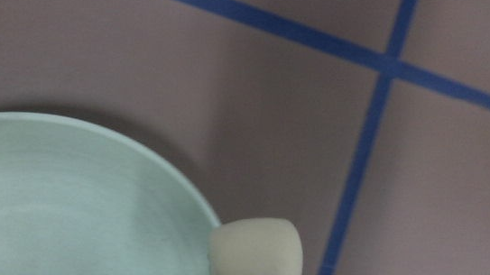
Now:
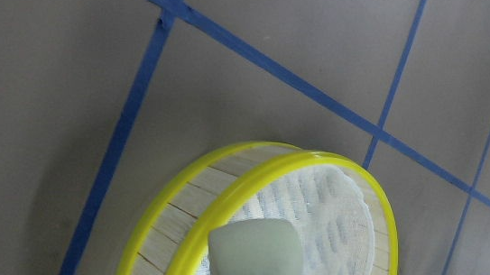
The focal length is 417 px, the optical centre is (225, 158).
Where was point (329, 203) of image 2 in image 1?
out of view
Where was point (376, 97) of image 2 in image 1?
out of view
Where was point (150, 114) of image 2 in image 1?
out of view
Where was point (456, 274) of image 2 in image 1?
out of view
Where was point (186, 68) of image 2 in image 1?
out of view
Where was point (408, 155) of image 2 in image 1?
out of view
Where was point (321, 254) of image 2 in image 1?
out of view
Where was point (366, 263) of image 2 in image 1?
out of view
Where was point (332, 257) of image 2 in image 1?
out of view
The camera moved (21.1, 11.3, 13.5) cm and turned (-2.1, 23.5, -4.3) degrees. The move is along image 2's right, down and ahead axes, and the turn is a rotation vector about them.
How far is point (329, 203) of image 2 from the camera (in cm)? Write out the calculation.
In image 1: out of view, so can't triangulate
Depth by eye ≈ 33.9 cm
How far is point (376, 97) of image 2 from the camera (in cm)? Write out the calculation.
In image 1: out of view, so can't triangulate
Depth by eye ≈ 39.5 cm
